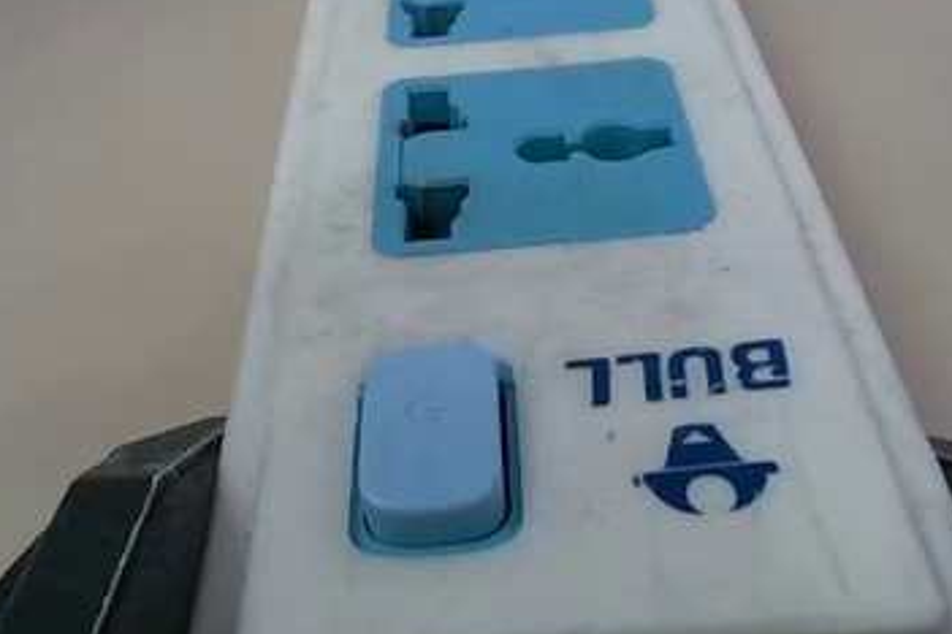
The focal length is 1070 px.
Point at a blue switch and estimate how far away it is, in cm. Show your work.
Location: (432, 445)
Opposite edges: (353, 448), (511, 448)
Size in the image = 511 - 353 = 158 px
True size ≈ 1.1 cm
Distance = focal length * true size / size in the image = 1070 * 1.1 / 158 = 7.4 cm
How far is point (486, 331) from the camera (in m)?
0.09
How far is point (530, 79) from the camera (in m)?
0.12
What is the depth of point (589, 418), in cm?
8.1
